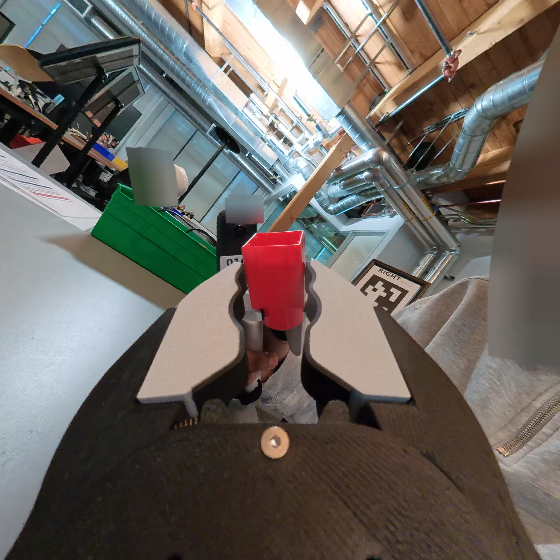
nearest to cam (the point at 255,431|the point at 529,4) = the point at 255,431
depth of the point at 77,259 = 0.3 m
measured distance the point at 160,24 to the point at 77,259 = 5.4 m
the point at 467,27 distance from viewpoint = 1.9 m
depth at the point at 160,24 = 3.7 m
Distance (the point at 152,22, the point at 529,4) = 4.8 m
